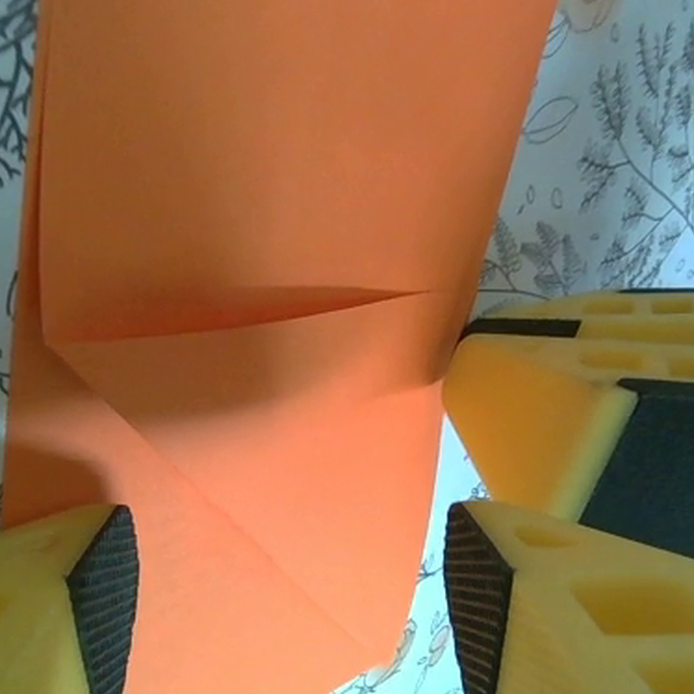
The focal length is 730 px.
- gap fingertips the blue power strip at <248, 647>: no blue power strip in view
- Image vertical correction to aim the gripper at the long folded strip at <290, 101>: up
